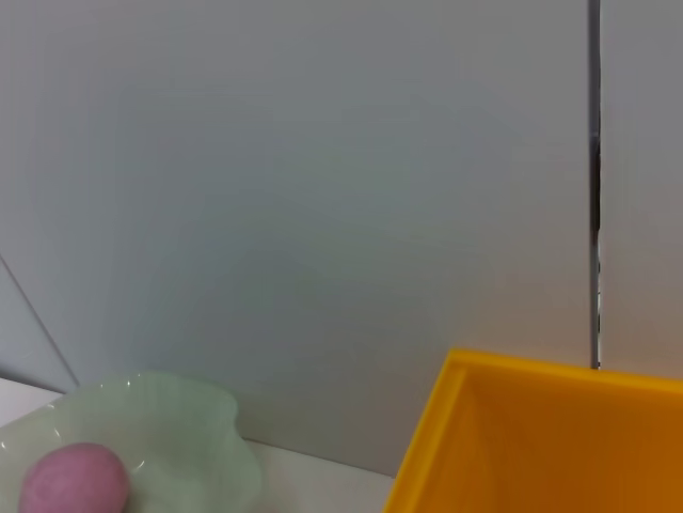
Question: How much extra depth does point [377, 226] have over point [593, 174]?
Answer: 5.1 cm

Question: Give an estimate of the distance between point [79, 149] and point [377, 226].
Answer: 16.6 cm

Question: Is point [79, 149] out past 60 cm from the camera? (yes/no)
Answer: no

Question: Depth reading at point [534, 164]?
Answer: 24.4 cm

Question: Which is closer to the camera if you compare point [323, 142] and point [138, 457]?
Answer: point [323, 142]

